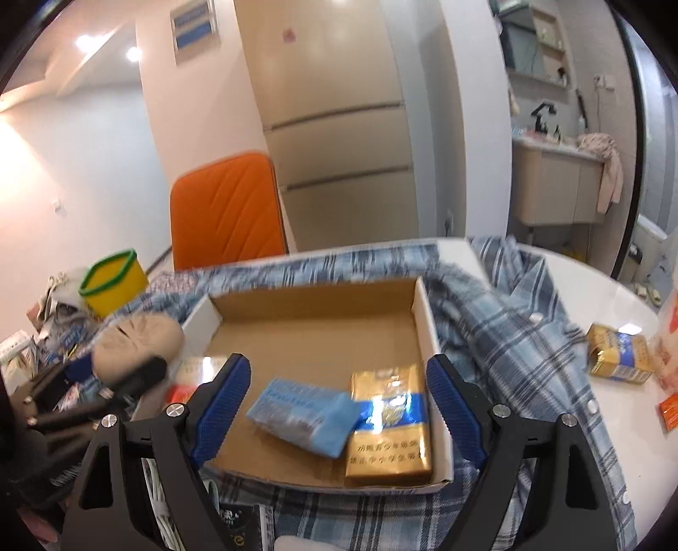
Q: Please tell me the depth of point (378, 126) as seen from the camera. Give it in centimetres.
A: Around 78.1 centimeters
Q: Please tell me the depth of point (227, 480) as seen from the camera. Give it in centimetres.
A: Around 14.4 centimeters
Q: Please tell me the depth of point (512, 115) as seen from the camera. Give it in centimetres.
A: Around 75.2 centimeters
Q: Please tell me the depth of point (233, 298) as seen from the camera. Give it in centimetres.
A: Around 28.0 centimeters
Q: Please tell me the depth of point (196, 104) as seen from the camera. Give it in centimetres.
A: Around 108.2 centimeters
